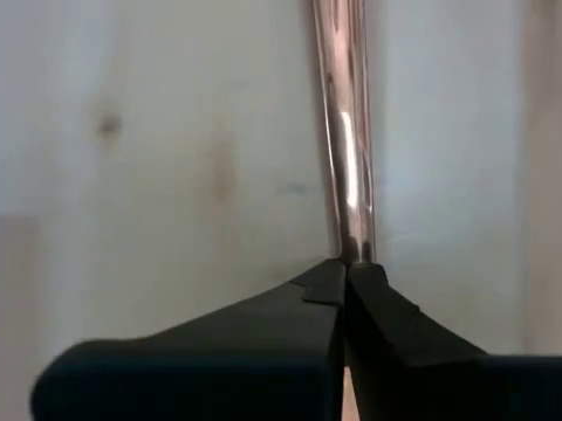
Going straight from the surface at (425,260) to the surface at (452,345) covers 1.6 inches.
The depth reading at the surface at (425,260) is 3.8 inches.
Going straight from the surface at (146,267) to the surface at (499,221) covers 3.6 inches.
